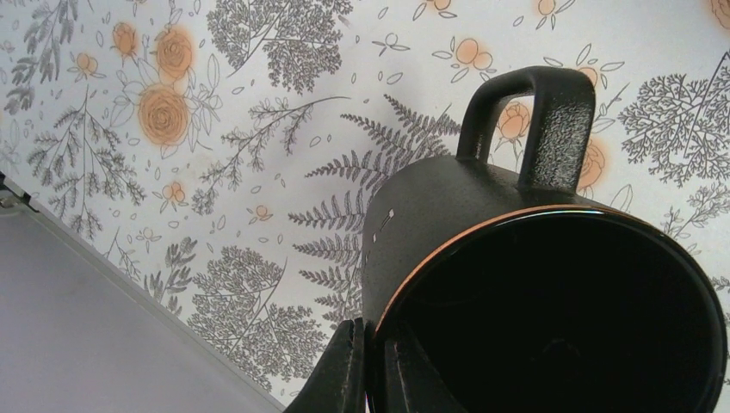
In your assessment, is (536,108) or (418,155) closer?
(536,108)

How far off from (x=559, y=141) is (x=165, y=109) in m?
0.243

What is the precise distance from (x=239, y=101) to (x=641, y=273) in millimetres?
220

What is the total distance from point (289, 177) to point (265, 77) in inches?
2.47

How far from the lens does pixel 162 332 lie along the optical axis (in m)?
0.313

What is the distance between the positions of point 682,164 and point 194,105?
27.9cm

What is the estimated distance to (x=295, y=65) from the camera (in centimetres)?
22.1

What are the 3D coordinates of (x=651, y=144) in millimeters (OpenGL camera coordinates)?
(143, 31, -185)

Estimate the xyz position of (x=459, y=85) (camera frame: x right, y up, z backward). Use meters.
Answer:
(0.050, 0.065, -0.202)

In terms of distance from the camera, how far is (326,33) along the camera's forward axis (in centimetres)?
21.3

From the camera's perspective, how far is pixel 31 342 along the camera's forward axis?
258 millimetres

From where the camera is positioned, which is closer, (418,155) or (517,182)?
(517,182)

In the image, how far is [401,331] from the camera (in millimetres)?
81

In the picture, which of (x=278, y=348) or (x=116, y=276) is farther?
(x=116, y=276)

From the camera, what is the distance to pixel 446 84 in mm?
203

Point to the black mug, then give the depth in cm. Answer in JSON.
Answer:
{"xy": [482, 224], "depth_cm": 7.7}

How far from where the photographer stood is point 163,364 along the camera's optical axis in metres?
0.300

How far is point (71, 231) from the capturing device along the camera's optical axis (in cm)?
28.8
